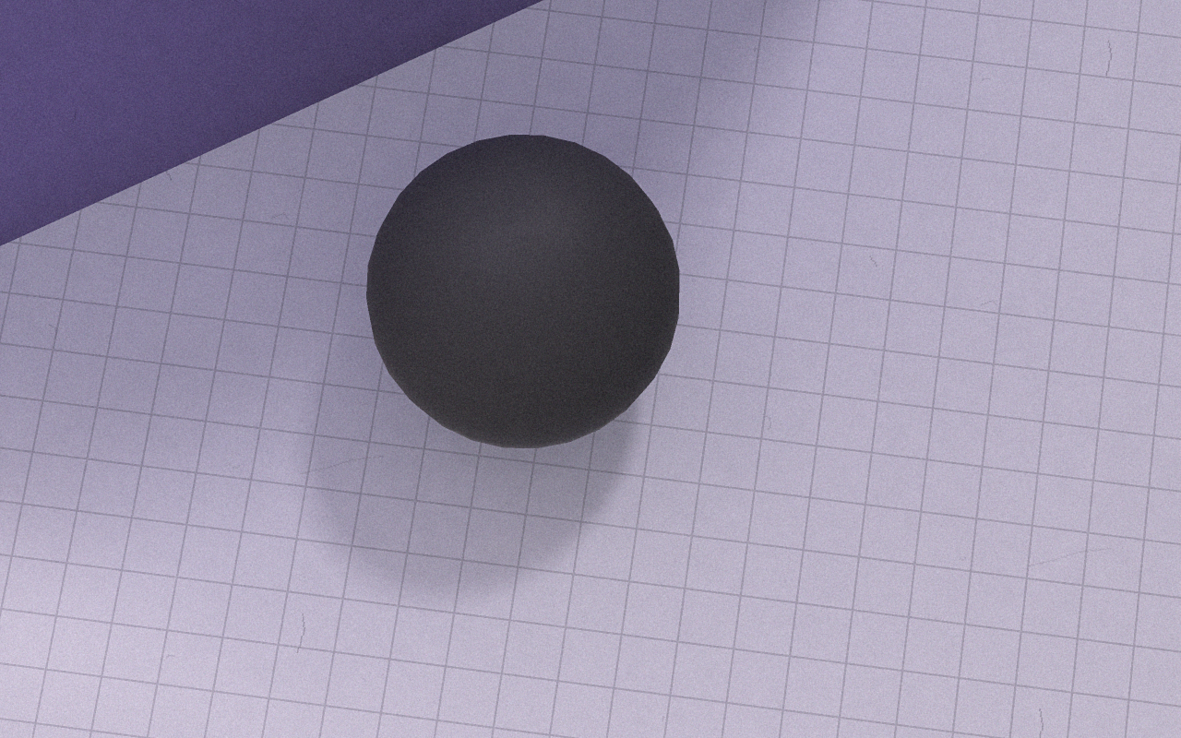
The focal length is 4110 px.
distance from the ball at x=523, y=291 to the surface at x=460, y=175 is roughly 0.031 m
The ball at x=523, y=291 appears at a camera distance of 0.839 m.
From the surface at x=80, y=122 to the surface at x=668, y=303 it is 0.133 m.
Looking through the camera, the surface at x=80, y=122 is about 0.880 m away.
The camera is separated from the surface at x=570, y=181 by 0.850 m.
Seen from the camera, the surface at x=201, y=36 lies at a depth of 0.872 m.
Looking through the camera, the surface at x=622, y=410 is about 0.866 m away.
